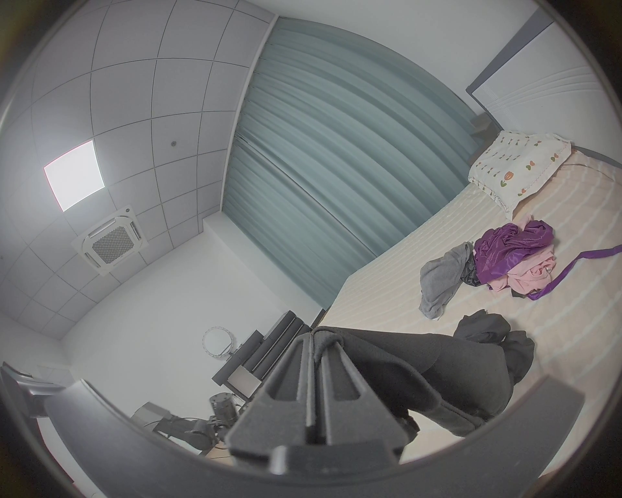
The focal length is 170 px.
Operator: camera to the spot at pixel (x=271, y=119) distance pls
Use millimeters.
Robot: 1663
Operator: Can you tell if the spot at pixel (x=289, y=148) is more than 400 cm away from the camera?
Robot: Nope
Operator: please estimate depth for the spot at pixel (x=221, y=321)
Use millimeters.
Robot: 2521
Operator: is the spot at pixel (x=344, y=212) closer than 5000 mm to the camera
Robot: Yep
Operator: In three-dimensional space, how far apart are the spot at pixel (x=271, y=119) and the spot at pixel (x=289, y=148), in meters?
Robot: 0.442
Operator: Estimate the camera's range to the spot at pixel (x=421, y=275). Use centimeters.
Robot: 58.9
